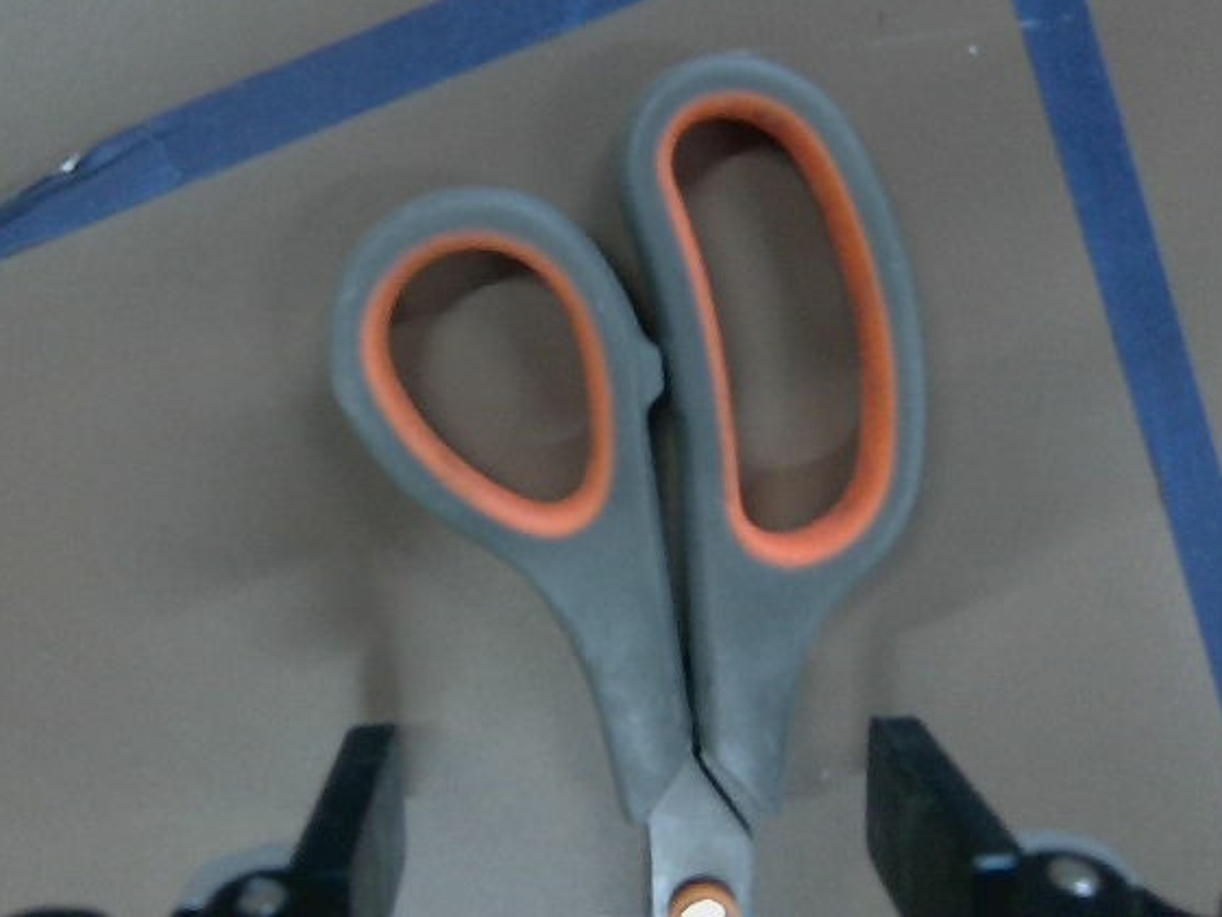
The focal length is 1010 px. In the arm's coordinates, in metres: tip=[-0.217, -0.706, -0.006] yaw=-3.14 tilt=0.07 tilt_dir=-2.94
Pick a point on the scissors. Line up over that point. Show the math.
Scissors: at (693, 752)
Spot straight below the gripper: (631, 762)
Gap right in the picture ≈ 0.007 m
Gap up in the picture ≈ 0.009 m
Picture right, in the arm's axes = (cos(yaw), sin(yaw)) = (cos(-3.14), sin(-3.14)) = (-1.000, -0.002)
Picture up, in the arm's axes = (-sin(yaw), cos(yaw)) = (0.002, -1.000)
Move = gap right × picture right + gap up × picture up = 0.007 × (-1.000, -0.002) + 0.009 × (0.002, -1.000) = (-0.007, -0.009) m
Goal = tip + move = (-0.217, -0.706) + (-0.007, -0.009) = (-0.224, -0.715) m
Length of the move = √((-0.007)² + (-0.009)²) = 0.011 m
Lined up before moving (within 0.02 m)? 0.011 < 0.02, so yes
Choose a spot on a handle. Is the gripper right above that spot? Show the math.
Handle: at (765, 584)
Spot straight below the gripper: (631, 762)
Gap right in the picture ≈ 0.017 m
Gap up in the picture ≈ 0.034 m
Picture right, in the arm's axes = (cos(yaw), sin(yaw)) = (cos(-3.14), sin(-3.14)) = (-1.000, -0.002)
Picture up, in the arm's axes = (-sin(yaw), cos(yaw)) = (0.002, -1.000)
Move = gap right × picture right + gap up × picture up = 0.017 × (-1.000, -0.002) + 0.034 × (0.002, -1.000) = (-0.017, -0.034) m
Goal = tip + move = (-0.217, -0.706) + (-0.017, -0.034) = (-0.234, -0.740) m
Length of the move = √((-0.017)² + (-0.034)²) = 0.038 m
Lined up (within 0.02 m)? 0.038 ≥ 0.02, so no
